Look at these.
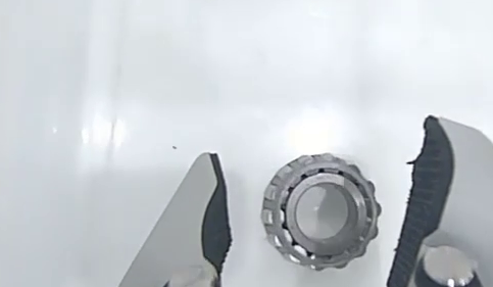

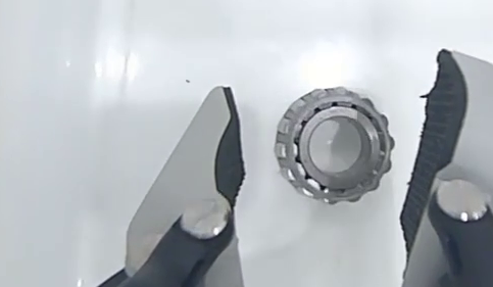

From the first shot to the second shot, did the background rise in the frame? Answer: yes
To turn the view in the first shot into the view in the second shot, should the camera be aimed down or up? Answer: down
